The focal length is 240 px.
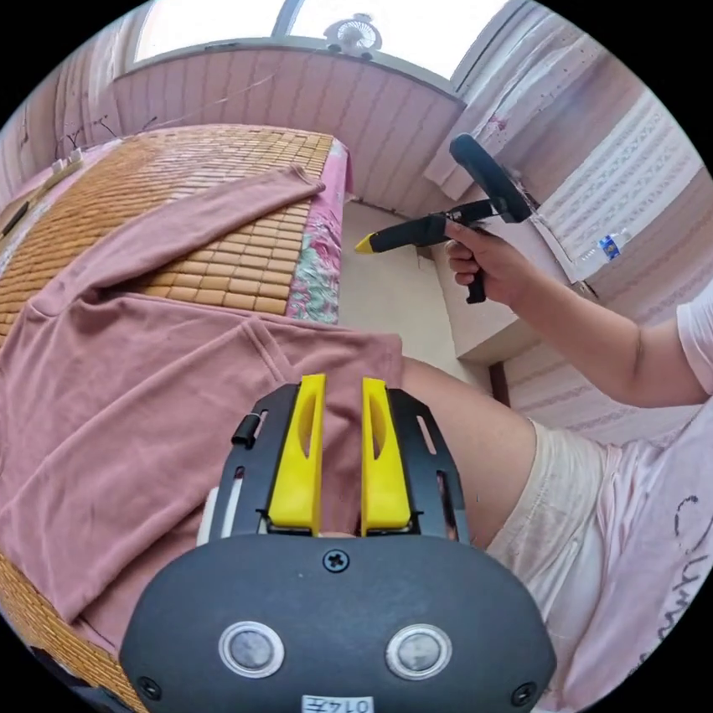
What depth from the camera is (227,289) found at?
0.904ft

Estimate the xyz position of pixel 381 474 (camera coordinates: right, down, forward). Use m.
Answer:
(0.008, 0.038, 0.071)

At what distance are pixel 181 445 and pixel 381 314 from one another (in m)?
1.127

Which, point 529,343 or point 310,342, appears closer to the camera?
point 310,342

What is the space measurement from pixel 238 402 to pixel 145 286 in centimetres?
21.7

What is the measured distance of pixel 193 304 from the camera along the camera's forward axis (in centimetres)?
24.0

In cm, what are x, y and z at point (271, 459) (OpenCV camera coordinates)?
(-2.8, 3.4, 7.1)

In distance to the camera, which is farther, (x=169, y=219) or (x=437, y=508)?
(x=169, y=219)

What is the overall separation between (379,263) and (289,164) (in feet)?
3.099

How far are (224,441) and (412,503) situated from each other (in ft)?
0.665

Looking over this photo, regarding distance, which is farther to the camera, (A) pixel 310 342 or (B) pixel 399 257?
(B) pixel 399 257

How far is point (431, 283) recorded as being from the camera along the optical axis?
4.752 feet

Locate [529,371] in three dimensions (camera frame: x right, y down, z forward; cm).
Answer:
(84.6, 5.9, 97.9)

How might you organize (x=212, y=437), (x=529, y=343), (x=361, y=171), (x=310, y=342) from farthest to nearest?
(x=361, y=171) > (x=529, y=343) > (x=310, y=342) > (x=212, y=437)

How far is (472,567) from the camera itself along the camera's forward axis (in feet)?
0.127

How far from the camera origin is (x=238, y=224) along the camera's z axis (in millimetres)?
325

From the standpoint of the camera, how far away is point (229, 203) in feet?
1.131

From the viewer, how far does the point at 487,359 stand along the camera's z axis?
119.0 centimetres

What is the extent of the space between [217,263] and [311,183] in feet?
0.995

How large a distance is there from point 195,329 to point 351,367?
0.601ft

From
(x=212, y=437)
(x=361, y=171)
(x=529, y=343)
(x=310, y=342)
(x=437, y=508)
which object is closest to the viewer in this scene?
(x=437, y=508)

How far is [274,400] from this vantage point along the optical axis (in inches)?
3.80

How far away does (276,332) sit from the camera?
244mm
